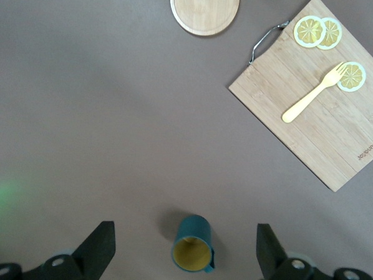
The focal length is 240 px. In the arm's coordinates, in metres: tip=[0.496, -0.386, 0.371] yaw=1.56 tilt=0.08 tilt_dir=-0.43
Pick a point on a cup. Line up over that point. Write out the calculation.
Cup: pixel (194, 244)
Where the gripper would land: (202, 145)
Error right in the image ≈ -0.023 m
Error up in the image ≈ -0.230 m
Image right, in the arm's axes = (cos(yaw), sin(yaw)) = (cos(1.56), sin(1.56)) = (0.011, 1.000)
Image up, in the arm's axes = (-sin(yaw), cos(yaw)) = (-1.000, 0.011)
Move = error right × image right + error up × image up = -0.023 × (0.011, 1.000) + (-0.230) × (-1.000, 0.011) = (0.230, -0.026) m
Goal = tip + move = (0.496, -0.386) + (0.230, -0.026) = (0.726, -0.412) m
Length of the move = √(0.230² + (-0.026)²) = 0.231 m
Lined up to begin with (within 0.02 m)? 0.231 ≥ 0.02, so no
